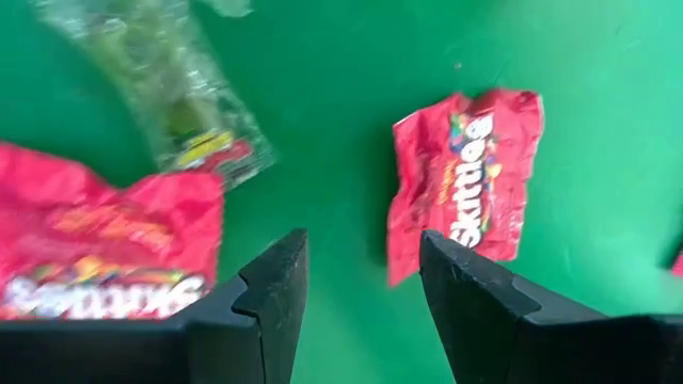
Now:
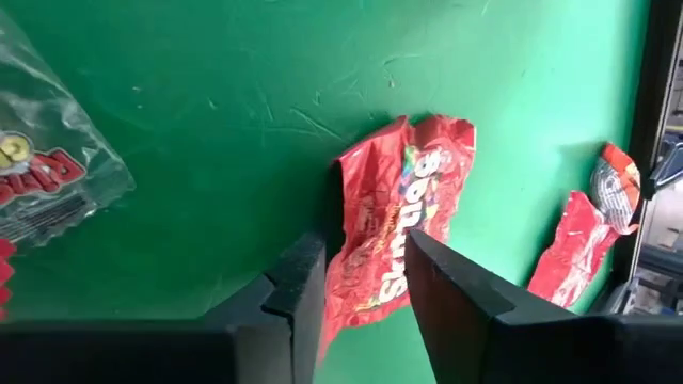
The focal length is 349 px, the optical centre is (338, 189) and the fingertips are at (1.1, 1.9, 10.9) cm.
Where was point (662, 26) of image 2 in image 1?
out of view
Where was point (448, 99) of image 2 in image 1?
[516, 72]
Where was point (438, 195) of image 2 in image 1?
[499, 156]
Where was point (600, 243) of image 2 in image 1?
out of view
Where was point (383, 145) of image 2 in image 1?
[431, 114]
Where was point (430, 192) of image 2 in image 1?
[489, 153]
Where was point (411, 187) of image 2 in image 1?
[465, 147]
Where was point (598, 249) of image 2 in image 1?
out of view
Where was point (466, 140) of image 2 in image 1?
[531, 107]
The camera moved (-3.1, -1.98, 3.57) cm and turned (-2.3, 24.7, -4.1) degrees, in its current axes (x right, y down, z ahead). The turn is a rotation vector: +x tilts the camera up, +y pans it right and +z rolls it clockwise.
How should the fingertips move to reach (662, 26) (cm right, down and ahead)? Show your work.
In image 1: out of view, so can't triangulate
Estimated depth: about 22.8 cm
Right of the camera: about 21.4 cm
Down from the camera: about -10.8 cm
Offset = (right, down, depth) - fingertips = (21.4, -10.8, 22.8) - (1.1, 1.9, 10.9) = (20.3, -12.7, 11.9) cm
Between the fingers? no
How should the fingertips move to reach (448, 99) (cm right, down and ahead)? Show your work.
In image 1: (516, 72)
Lens distortion: small
Without the rotation = (516, 72) rotated by (2.3, -24.7, 4.1) degrees = (361, 77)
Parallax in x = 361 - 448 = -87 px
Pixels from centre = 361 - 338 = 23 px
Depth = (focal length * move right - pixels from centre * move ahead) / parallax = (349 * (-3.1) - 23 * 3.57) / (-87) = (-1081.9 - 82.11) / (-87) = -1164.01 / (-87) = 13.4 cm
Right of the camera = (x - centre x) * depth / focal length = (448 - 338) * 13.4 / 349 = 4.2 cm
Down from the camera = (y - centre y) * depth / focal length = (99 - 189) * 13.4 / 349 = -3.5 cm
Offset = (right, down, depth) - fingertips = (4.2, -3.5, 13.4) - (1.1, 1.9, 10.9) = (3.1, -5.4, 2.5) cm
Between the fingers? no
